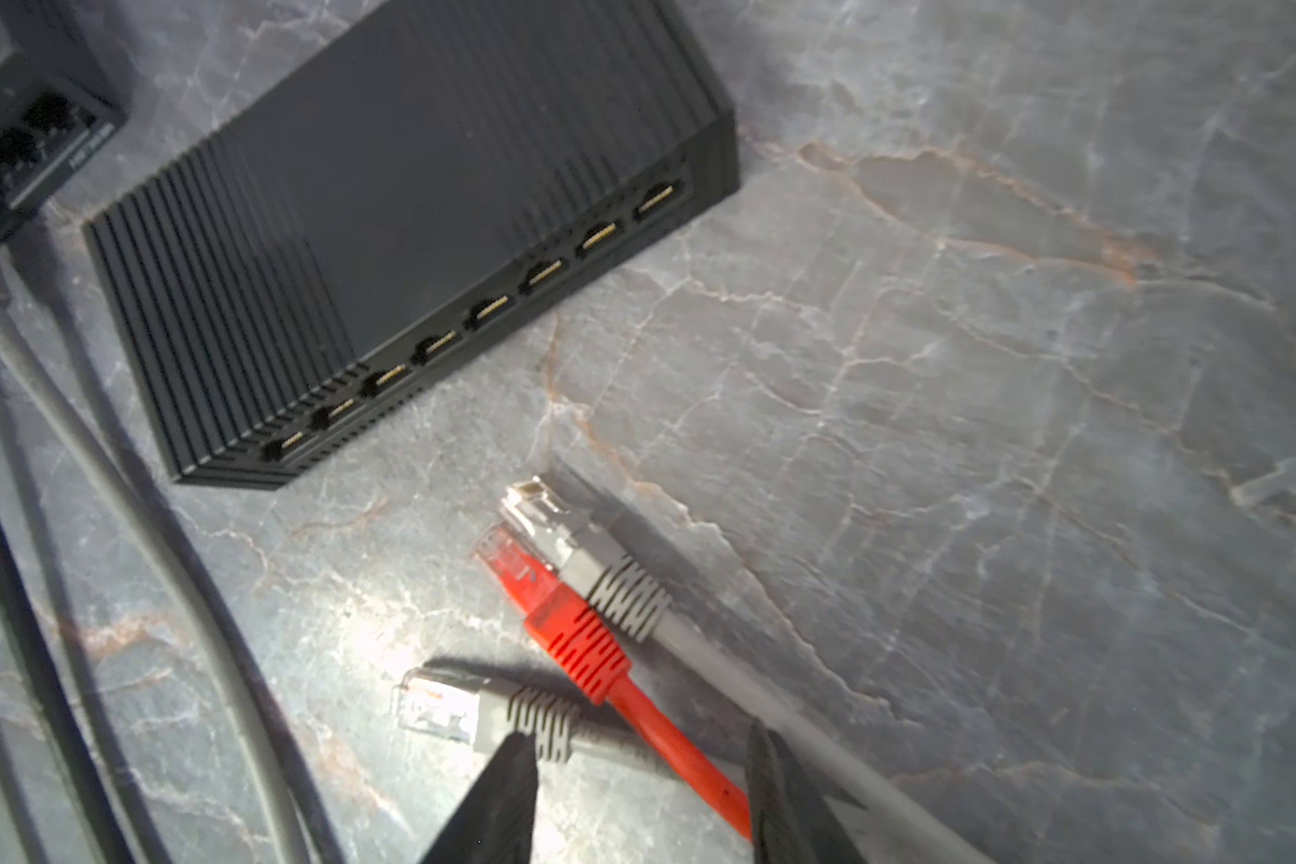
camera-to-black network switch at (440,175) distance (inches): 4
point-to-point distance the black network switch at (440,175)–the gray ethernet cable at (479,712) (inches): 4
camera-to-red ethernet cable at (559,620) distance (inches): 4
